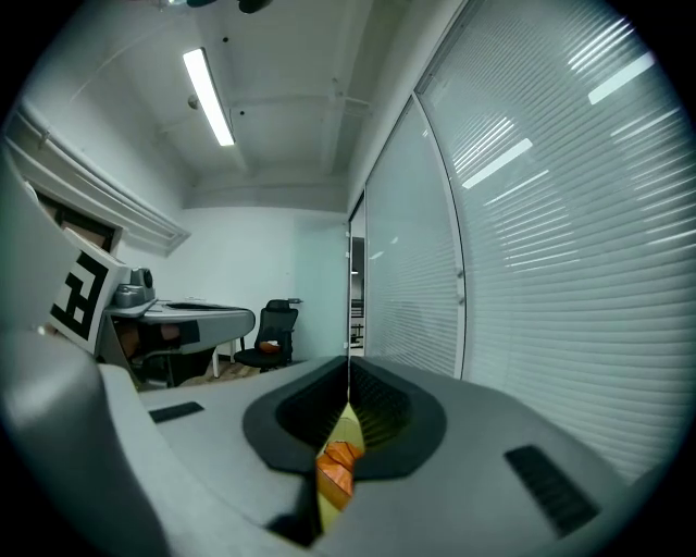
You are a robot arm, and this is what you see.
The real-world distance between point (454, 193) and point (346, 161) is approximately 2.38 m.
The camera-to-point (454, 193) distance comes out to 0.52 m.
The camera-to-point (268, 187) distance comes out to 2.27 m.
